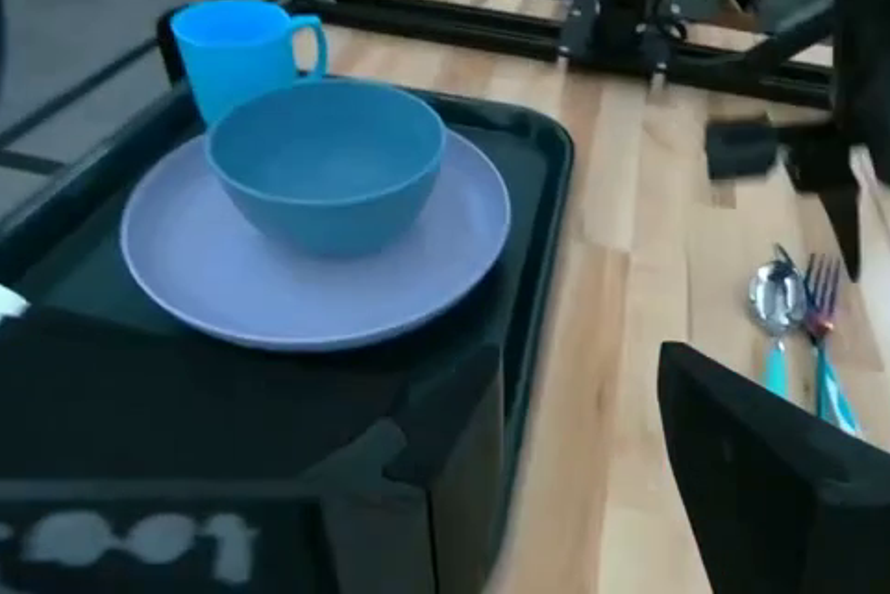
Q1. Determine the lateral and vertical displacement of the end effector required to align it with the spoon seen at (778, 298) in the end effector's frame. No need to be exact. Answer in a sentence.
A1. Shift 6 in to the right and 4 in down.

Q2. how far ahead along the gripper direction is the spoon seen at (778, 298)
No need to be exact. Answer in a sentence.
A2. That'd be 11 in.

